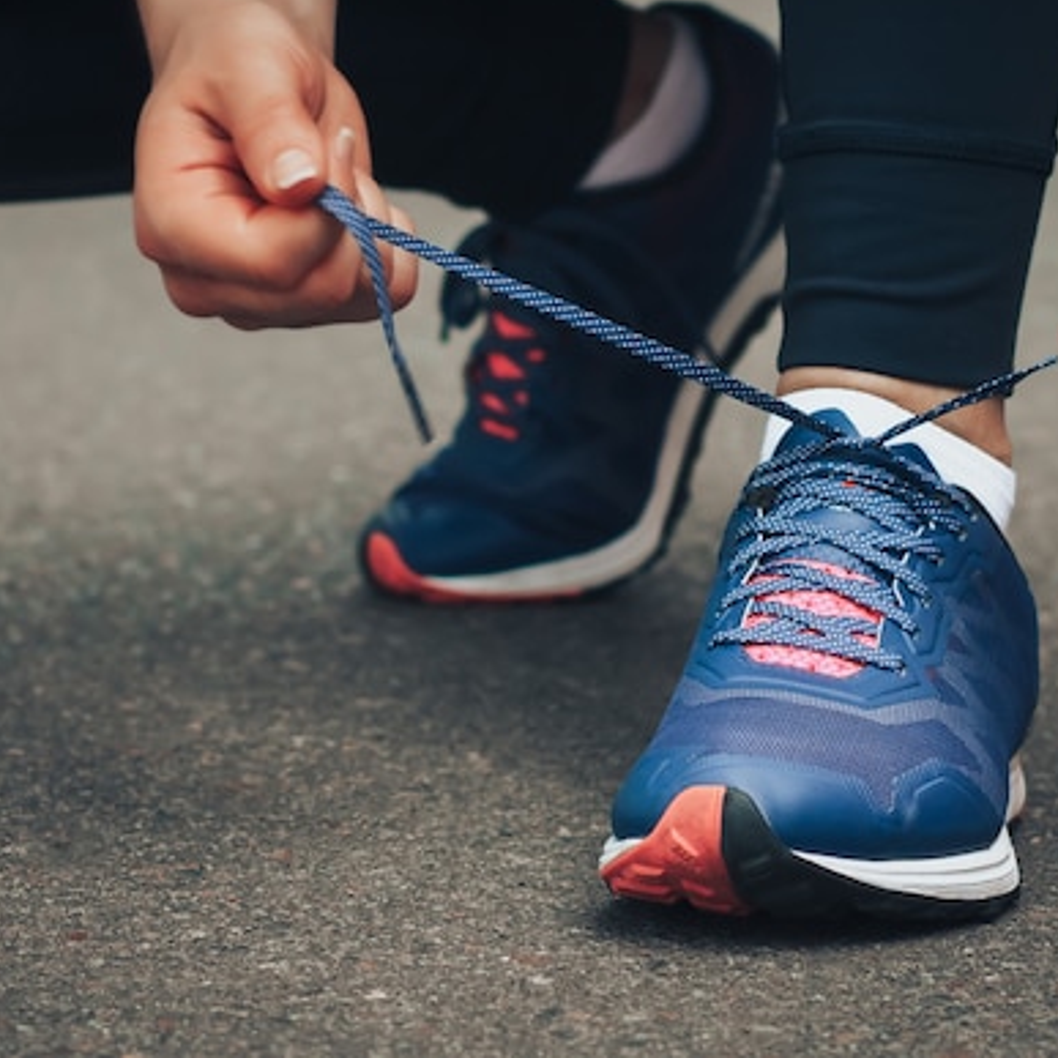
In reality, the blue running shoe at (575,395) is 9.7 centimetres wide.
